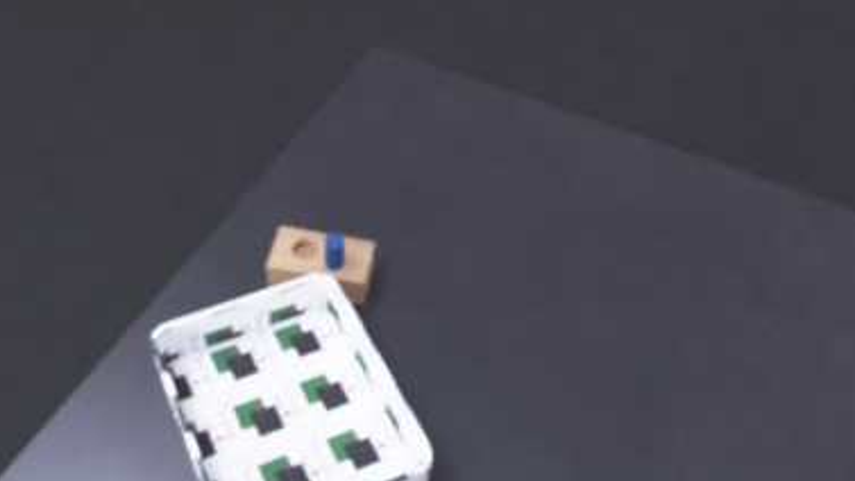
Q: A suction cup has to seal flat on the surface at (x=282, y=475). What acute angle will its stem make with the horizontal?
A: 90 degrees
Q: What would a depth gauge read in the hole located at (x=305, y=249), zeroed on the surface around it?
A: 0.9 cm
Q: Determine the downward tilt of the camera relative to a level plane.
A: 48 degrees
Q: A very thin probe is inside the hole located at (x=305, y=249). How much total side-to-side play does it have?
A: 2.1 cm
